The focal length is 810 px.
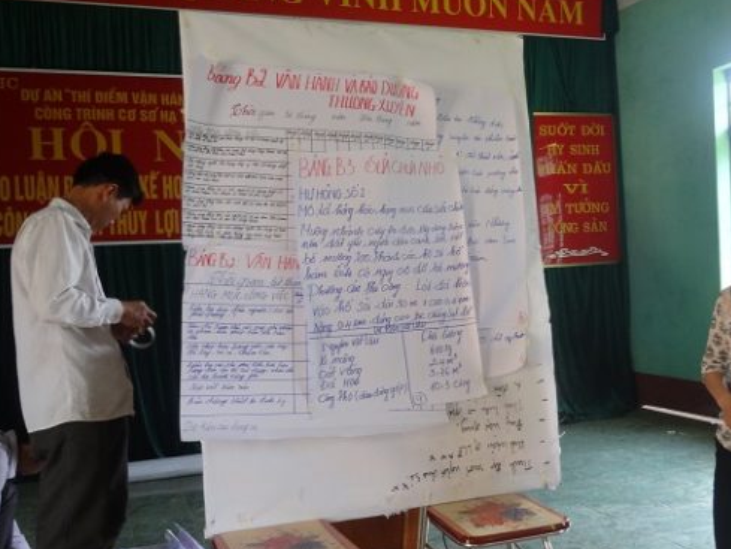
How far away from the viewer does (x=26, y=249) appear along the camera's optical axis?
2.27m

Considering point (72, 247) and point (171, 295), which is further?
point (171, 295)

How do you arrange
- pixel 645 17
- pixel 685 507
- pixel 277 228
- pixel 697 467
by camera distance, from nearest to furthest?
1. pixel 277 228
2. pixel 685 507
3. pixel 697 467
4. pixel 645 17

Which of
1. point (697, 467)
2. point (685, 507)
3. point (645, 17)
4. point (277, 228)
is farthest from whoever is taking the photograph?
point (645, 17)

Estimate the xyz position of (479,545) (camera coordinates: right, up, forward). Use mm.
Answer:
(283, -673, 1991)

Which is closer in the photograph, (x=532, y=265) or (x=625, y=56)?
(x=532, y=265)

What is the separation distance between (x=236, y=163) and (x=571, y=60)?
4.47 meters

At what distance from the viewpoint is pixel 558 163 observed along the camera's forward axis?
582 cm

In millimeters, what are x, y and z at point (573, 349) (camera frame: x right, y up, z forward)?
(1520, -547, 5842)

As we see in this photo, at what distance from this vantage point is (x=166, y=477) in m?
4.72

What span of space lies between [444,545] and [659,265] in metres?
3.28

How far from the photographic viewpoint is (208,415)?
2.01 metres

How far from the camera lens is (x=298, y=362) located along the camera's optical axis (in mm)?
2069

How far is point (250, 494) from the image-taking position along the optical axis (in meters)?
2.07

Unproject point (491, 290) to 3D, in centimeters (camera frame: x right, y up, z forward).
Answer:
(35, -5, 226)

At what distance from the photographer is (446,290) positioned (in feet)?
7.14

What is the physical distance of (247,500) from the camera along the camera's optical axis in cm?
207

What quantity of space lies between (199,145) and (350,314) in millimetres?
561

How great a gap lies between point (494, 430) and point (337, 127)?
94 cm

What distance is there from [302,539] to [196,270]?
723mm

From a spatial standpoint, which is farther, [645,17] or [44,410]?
[645,17]

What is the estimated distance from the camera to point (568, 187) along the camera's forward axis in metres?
5.83

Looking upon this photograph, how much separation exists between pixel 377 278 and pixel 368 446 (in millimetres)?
448
